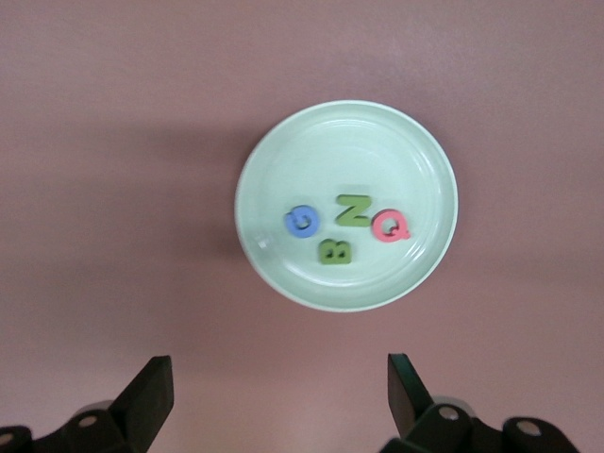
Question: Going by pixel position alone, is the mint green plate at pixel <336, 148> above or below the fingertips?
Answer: above

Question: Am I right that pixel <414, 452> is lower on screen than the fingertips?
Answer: yes

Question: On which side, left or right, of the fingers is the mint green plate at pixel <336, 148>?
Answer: right

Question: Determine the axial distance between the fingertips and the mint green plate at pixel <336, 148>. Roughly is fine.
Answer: 18 cm

